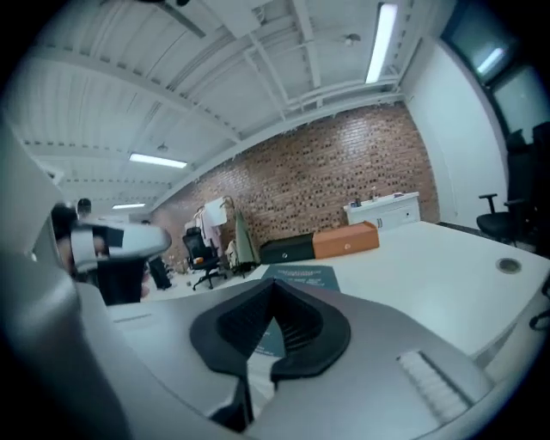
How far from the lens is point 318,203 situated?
6.874ft

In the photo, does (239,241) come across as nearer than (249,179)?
Yes

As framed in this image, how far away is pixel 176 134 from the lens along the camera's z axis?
1820 millimetres

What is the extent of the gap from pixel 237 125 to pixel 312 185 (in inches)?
73.61

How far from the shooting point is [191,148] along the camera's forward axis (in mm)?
2375

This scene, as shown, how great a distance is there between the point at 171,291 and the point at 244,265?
161.5 cm

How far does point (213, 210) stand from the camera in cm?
237.4

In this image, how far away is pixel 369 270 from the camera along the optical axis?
0.254m

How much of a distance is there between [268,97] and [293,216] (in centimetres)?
208.3

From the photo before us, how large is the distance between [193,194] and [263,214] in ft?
7.156

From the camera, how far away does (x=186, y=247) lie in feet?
7.144

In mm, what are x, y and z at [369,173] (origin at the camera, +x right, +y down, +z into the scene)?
(1486, -690, 1748)

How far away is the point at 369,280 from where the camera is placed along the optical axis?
0.716ft

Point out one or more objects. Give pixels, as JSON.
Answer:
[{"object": "book", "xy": [297, 276]}]

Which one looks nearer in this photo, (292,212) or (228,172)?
(292,212)

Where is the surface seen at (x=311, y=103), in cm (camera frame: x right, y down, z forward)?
(64.4, -203.1, 185.0)

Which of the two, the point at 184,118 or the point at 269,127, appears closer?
the point at 184,118

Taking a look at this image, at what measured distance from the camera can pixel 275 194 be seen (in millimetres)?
2354
